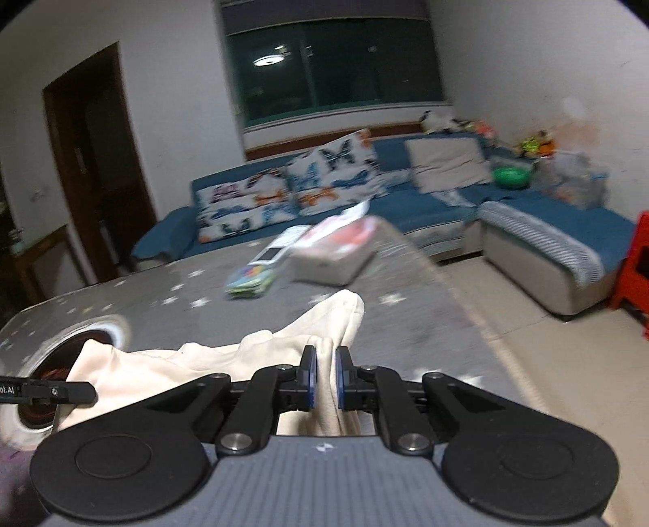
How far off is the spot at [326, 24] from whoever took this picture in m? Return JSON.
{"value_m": 2.10}
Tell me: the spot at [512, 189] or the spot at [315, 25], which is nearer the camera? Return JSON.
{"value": "spot at [512, 189]"}
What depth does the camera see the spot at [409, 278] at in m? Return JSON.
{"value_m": 0.39}
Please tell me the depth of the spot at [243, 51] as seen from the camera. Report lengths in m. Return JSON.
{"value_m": 2.12}
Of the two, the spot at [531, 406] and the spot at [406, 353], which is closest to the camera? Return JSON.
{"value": "spot at [531, 406]"}
